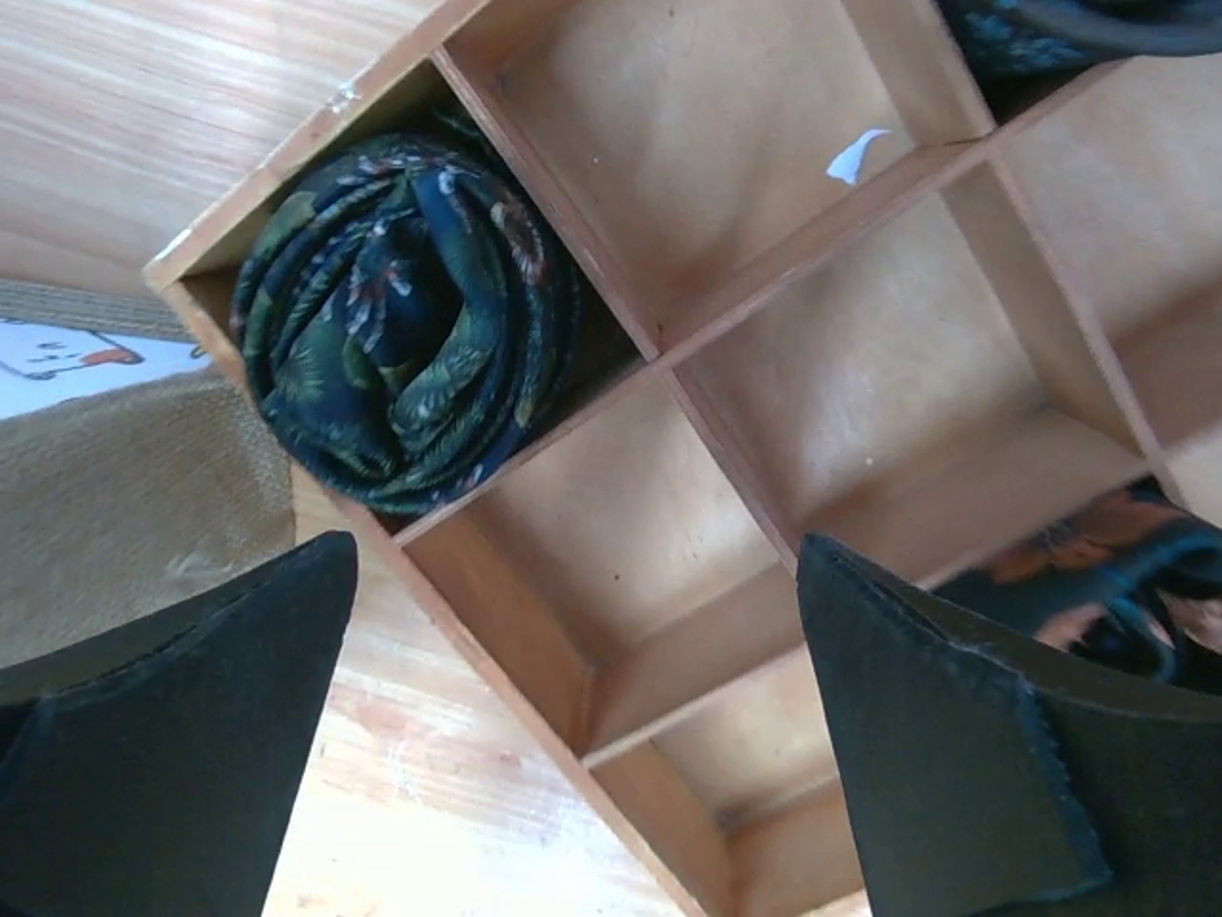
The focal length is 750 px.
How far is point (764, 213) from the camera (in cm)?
20.3
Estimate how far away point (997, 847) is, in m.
0.074
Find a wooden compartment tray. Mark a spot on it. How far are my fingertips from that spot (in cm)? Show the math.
Where the fingertips would meet: pixel (573, 551), depth ≈ 14.9 cm
Wooden compartment tray: pixel (909, 362), depth ≈ 20.8 cm
Forward = object depth - fingertip depth = 20.8 - 14.9 = 5.9 cm
Right of the fingertips ≈ 9.2 cm
Down from the fingertips ≈ -4.5 cm
Distance = sqrt(forward^2 + right^2 + down^2) = sqrt(5.9^2 + 9.2^2 + (-4.5)^2) = 11.8 cm
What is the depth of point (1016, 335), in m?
0.204
